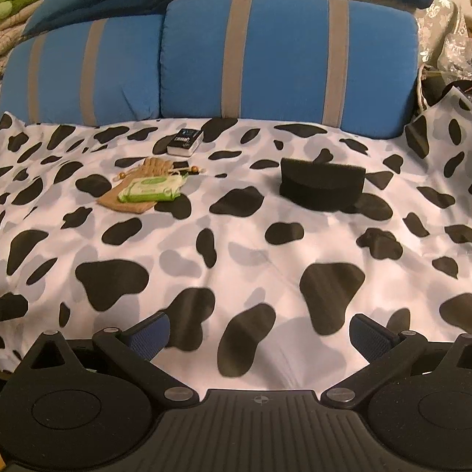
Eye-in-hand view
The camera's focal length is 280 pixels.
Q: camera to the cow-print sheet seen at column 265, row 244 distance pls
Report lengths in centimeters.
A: 33.9 cm
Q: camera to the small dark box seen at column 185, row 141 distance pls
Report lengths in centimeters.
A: 49.0 cm
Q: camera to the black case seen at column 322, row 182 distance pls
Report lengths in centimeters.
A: 35.6 cm
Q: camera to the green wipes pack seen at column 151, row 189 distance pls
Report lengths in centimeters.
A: 38.2 cm
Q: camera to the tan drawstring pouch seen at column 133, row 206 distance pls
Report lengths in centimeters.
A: 37.6 cm
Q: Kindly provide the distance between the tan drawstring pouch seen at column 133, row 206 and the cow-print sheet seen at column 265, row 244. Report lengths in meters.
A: 0.206 m
